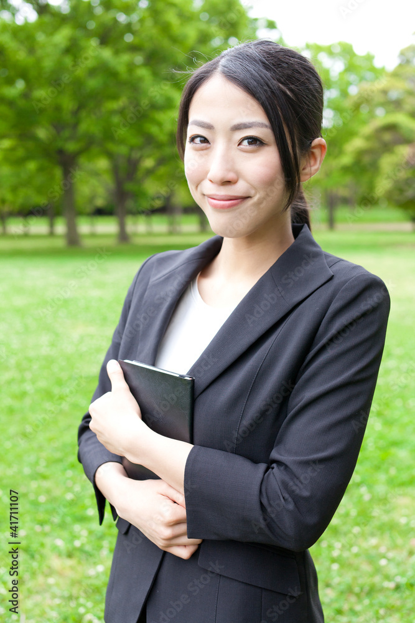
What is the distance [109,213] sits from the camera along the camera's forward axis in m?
66.9

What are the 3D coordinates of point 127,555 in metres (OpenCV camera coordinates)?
(-0.24, 0.73, 1.58)

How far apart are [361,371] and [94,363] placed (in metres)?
6.97

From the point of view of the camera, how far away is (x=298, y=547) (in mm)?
1275

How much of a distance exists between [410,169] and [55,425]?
21.2 m

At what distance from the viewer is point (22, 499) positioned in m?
4.52

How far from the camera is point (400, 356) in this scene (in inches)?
318

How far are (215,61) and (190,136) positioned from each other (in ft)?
0.70

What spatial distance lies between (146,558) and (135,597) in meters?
0.11

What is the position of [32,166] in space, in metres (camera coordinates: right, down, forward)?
(-8.48, -7.04, 25.62)

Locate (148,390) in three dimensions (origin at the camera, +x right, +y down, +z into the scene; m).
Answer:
(-0.16, 0.22, 1.47)

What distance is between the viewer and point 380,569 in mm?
3578

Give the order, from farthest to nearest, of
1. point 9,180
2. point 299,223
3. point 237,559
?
1. point 9,180
2. point 299,223
3. point 237,559

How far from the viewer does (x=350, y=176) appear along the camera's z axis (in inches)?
1178

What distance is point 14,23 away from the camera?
2008cm

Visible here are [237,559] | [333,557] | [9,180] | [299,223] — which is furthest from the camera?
[9,180]

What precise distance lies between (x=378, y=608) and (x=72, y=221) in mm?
24093

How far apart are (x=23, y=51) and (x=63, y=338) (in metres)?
15.6

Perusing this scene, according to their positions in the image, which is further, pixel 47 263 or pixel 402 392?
pixel 47 263

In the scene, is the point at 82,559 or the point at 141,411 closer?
the point at 141,411

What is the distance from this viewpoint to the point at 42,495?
4.57 m

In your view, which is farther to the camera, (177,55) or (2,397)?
(177,55)

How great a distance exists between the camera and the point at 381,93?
26797 millimetres
